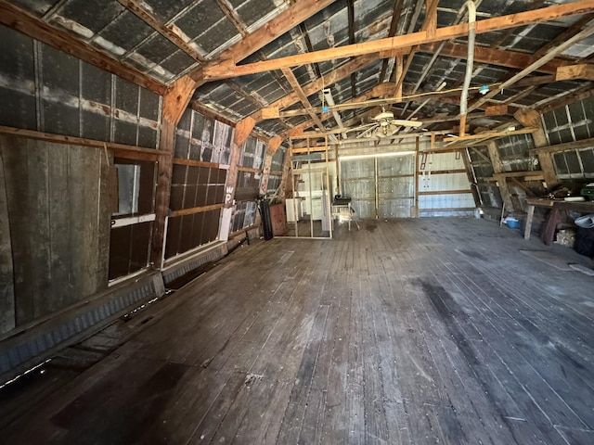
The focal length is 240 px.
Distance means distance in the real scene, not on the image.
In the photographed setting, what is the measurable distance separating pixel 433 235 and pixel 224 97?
233 inches

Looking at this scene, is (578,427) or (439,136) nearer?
(578,427)

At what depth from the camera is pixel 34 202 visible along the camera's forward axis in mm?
1973

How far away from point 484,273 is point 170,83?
5.14m

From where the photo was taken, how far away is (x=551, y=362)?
186cm

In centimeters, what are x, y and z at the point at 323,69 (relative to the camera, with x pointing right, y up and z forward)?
(43, 253, 388)

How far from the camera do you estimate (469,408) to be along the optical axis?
1.50 m

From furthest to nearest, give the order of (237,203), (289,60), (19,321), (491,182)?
(491,182) > (237,203) > (289,60) > (19,321)

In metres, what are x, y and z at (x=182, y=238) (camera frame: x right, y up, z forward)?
(-1.96, -0.28, 4.05)

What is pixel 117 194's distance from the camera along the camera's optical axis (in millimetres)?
2604

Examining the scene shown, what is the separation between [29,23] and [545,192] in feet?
29.5

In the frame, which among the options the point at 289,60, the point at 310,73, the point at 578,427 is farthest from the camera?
the point at 310,73

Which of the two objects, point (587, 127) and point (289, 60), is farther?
point (587, 127)

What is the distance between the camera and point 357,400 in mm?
1597

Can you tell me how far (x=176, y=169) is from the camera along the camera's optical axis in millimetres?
3535

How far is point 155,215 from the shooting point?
10.7ft

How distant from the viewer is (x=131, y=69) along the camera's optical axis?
2459 mm

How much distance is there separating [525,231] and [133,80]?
26.2ft

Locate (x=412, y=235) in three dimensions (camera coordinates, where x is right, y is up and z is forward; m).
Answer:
(3.12, -0.34, 6.38)

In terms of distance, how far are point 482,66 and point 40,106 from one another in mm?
5655

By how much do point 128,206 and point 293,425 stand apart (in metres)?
2.88

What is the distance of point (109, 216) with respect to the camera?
255 centimetres
